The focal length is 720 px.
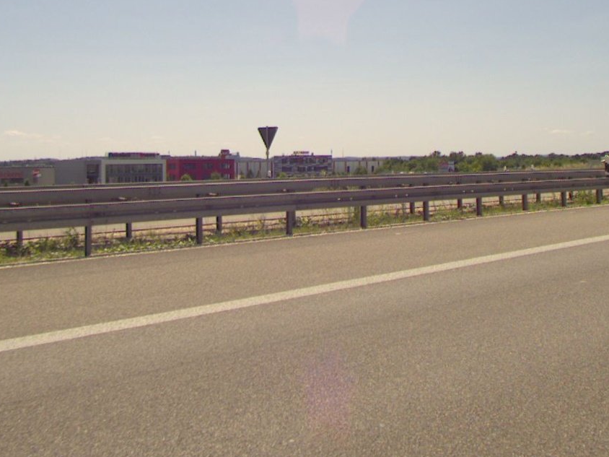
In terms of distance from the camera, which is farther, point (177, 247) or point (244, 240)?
point (244, 240)

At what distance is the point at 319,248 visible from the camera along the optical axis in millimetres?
10665

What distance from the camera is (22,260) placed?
9.70 metres

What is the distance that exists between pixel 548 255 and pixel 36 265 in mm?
6847

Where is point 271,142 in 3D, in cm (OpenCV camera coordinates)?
(-152, -380, 3276)

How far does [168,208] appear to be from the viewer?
1124 cm

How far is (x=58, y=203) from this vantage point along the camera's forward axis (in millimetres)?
12251

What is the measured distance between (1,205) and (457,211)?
10.3m

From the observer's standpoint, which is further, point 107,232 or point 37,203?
point 107,232

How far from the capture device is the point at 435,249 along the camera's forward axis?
10613 millimetres

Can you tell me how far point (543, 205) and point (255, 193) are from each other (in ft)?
27.7

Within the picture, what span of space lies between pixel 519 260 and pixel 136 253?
206 inches

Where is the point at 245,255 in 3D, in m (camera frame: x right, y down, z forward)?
(-0.82, 0.34, 9.96)

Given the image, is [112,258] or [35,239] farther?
[35,239]

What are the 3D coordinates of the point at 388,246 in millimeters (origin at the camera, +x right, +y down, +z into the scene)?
(1254, 244, 10914)

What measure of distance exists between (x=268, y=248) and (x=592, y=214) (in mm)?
8876

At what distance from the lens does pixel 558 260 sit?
31.9ft

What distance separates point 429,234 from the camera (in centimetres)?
1252

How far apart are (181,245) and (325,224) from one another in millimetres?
4559

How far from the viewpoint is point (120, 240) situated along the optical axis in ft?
41.0

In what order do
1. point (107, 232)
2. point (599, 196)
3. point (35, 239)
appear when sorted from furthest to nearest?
point (599, 196) > point (107, 232) > point (35, 239)

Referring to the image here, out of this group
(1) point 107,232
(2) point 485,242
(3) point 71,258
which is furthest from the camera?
(1) point 107,232

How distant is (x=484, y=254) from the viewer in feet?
33.1
